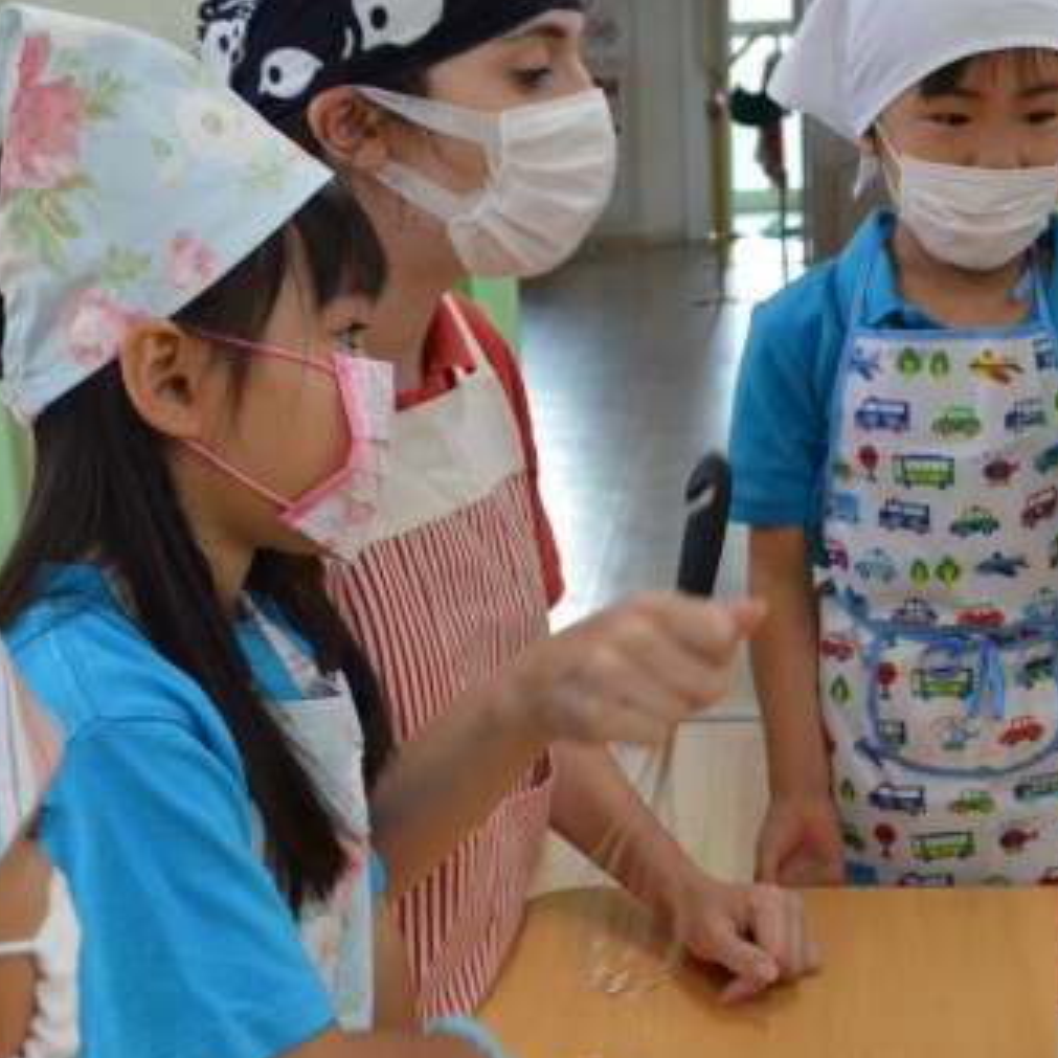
Operator: How far is point 164,739 from where the picture was taken? A rough figure will do.
Robot: 41 inches
Operator: Not the pixel distance, the real one: how far is the girl in white chef hat at pixel 959,441 from the white face mask at pixel 519,177? A rough figure will do.
Robot: 14 inches
Operator: Compute the depth of point 105,846 in camera coordinates. A rough figure will do.
Robot: 40 inches
Operator: Checking: how far is the white face mask at pixel 519,177 from my camera right now? A rough figure will do.
Robot: 58 inches
Operator: how far is point 249,221 from point 105,846 in real life
A rough figure will do.
Robot: 11 inches
Operator: Which is more close to camera, the girl in white chef hat at pixel 959,441 or point 249,221?
Robot: point 249,221
Operator: the depth at point 155,299? A rough figure will do.
Robot: 43 inches
